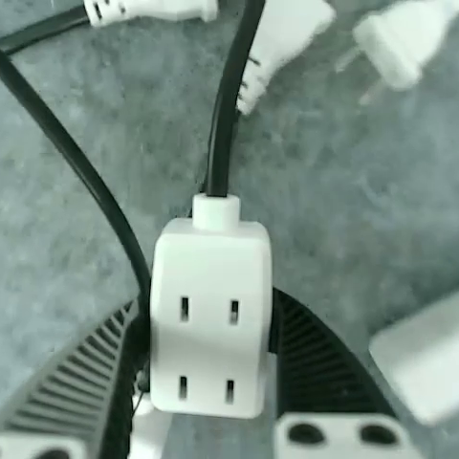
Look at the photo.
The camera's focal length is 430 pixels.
the held socket at x=209, y=276 physical width:
31 millimeters.
the held socket at x=209, y=276 len:
56 millimeters.
the held socket at x=209, y=276 camera depth:
108 millimeters.
